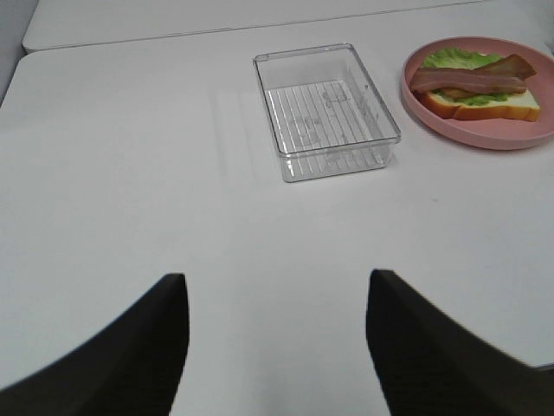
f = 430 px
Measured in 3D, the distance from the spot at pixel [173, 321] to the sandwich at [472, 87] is 20.7 inches.
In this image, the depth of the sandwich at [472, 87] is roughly 20.8 inches.
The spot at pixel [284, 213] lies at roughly 17.6 inches from the camera.
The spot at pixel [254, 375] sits 13.5 inches from the camera.
